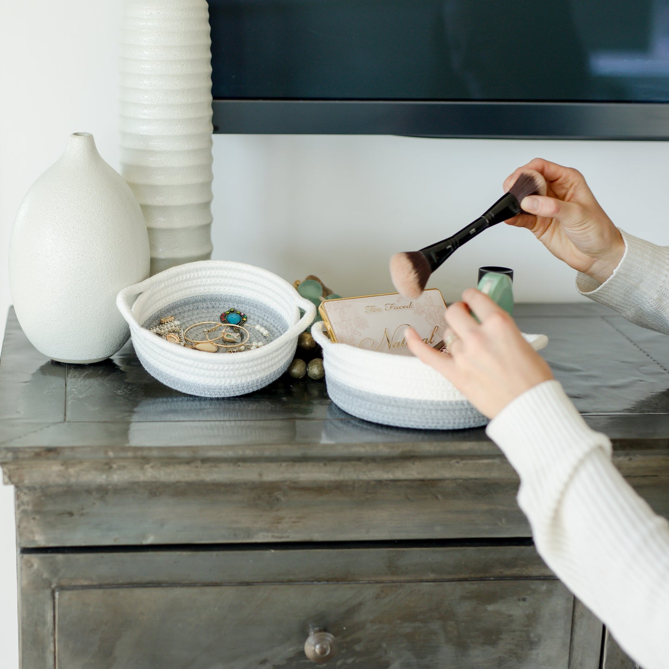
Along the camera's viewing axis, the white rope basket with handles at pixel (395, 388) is 1164 mm out.
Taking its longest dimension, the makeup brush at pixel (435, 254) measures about 186 mm.
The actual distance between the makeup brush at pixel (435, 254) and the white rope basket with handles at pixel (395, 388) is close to 146 mm.
